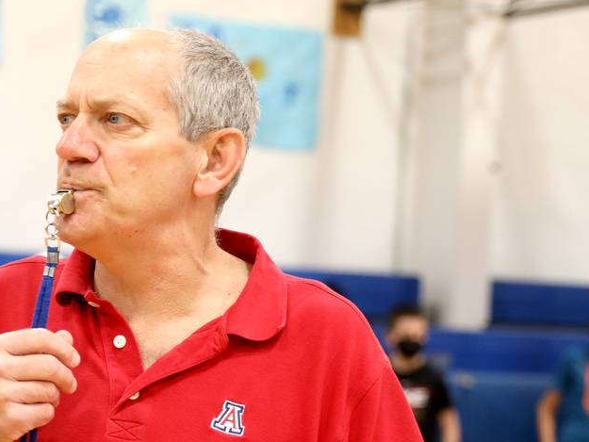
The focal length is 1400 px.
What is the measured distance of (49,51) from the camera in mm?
7286

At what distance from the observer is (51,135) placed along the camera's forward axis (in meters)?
7.32

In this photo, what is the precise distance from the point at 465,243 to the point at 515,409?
3.83 ft

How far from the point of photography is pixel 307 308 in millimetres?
1848

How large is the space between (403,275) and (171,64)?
6338 millimetres

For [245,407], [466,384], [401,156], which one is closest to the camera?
[245,407]

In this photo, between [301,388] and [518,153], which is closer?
[301,388]

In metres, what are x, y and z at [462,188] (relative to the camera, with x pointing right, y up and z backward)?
(0.95, 0.18, -8.11)

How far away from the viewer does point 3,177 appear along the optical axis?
282 inches

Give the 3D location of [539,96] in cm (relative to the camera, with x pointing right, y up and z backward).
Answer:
(150, 76, -887)

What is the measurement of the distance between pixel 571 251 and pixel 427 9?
71.3 inches

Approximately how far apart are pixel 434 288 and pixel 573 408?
135 cm

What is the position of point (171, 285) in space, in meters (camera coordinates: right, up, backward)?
(-0.16, -0.09, -1.87)

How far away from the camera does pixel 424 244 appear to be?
8.30m

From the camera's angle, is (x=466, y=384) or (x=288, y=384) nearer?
(x=288, y=384)

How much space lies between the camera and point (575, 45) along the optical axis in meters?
9.03

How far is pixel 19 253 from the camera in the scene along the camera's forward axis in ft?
23.1

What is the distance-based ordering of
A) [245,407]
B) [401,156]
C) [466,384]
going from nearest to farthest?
[245,407], [466,384], [401,156]

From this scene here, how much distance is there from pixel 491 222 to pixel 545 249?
1.88 ft

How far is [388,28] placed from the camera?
8383mm

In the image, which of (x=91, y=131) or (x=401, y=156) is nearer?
(x=91, y=131)

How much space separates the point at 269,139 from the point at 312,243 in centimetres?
65

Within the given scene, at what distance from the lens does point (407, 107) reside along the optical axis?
8.47m
